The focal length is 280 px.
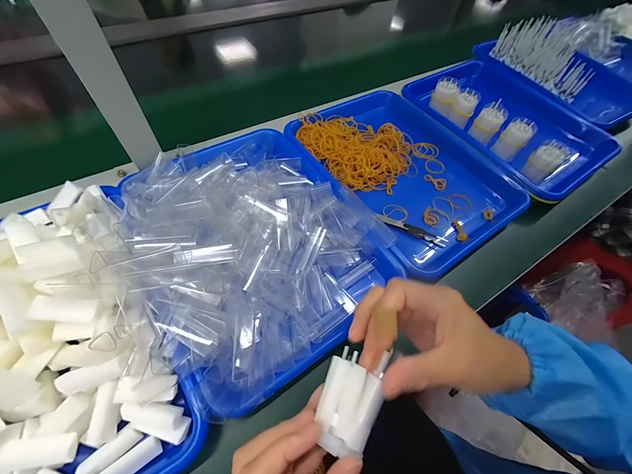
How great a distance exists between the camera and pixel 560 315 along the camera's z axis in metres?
0.778

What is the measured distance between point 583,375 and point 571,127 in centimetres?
54.1

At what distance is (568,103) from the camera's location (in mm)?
542

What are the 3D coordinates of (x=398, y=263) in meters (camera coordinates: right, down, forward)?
(0.100, 0.032, 0.336)

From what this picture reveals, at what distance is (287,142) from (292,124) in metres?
0.039

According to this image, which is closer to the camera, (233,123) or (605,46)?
(605,46)

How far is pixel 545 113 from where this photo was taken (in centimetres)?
54.5

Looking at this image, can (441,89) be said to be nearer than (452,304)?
No

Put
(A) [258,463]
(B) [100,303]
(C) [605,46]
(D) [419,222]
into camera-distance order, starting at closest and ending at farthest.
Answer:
(A) [258,463] → (B) [100,303] → (D) [419,222] → (C) [605,46]

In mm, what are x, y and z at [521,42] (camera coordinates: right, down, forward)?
(452, -427, 609)

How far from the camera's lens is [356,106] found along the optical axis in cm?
55.7

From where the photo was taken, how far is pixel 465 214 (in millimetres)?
413

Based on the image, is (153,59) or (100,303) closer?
(100,303)

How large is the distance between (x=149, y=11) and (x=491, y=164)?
1542mm

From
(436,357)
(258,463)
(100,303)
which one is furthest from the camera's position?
(100,303)

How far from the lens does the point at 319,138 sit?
439mm

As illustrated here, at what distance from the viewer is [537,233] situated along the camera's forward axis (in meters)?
0.424

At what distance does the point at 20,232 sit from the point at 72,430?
7.54 inches

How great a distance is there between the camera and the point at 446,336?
20.4 centimetres

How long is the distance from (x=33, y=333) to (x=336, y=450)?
0.267m

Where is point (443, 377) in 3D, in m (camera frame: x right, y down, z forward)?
(0.089, 0.098, 0.193)

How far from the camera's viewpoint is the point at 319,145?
435mm

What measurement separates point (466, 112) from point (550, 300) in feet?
2.484
